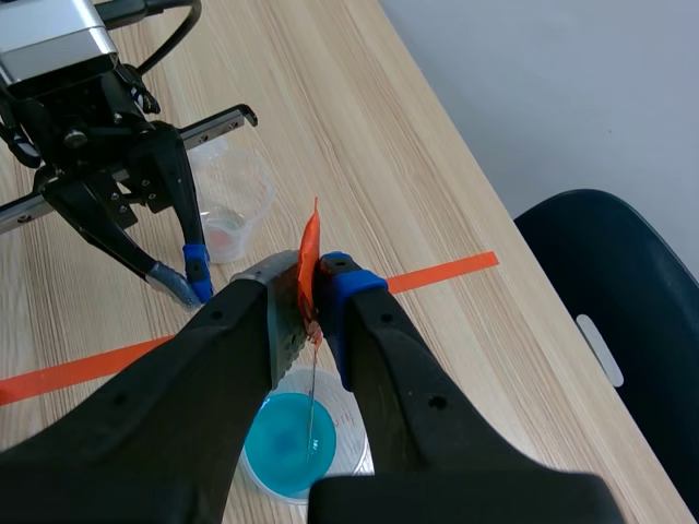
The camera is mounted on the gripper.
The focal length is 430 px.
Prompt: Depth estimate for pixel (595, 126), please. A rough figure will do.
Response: about 95 cm

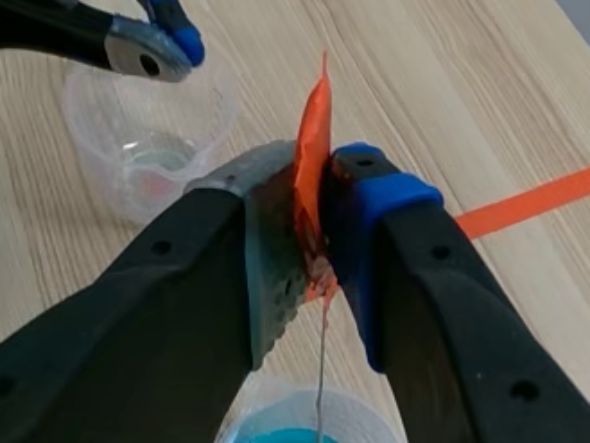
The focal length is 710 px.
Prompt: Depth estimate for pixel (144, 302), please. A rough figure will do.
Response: about 8 cm

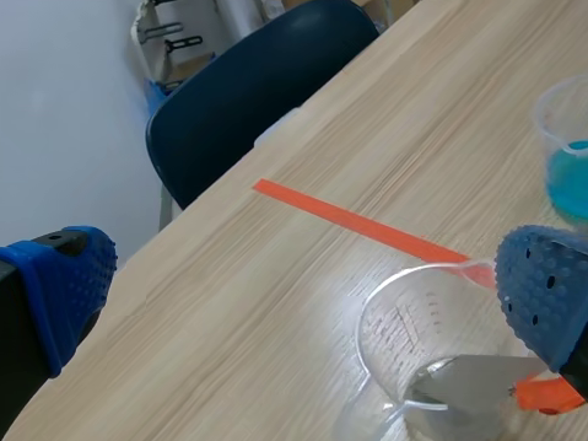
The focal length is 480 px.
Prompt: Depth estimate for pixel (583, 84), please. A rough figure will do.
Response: about 39 cm

